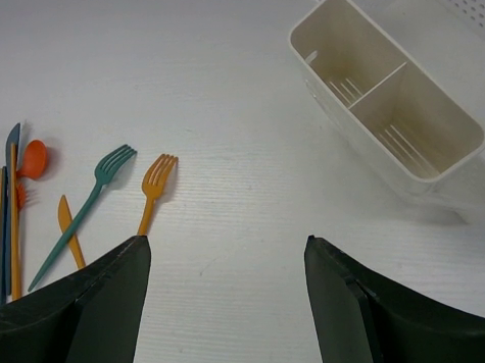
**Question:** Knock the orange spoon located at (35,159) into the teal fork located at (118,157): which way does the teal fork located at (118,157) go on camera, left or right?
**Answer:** Right

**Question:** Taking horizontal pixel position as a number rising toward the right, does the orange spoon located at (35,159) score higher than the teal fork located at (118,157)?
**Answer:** No

